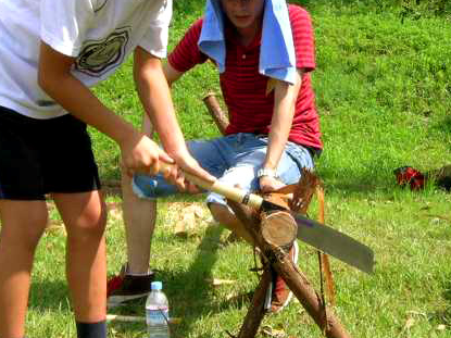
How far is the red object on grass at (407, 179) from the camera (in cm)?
812.5
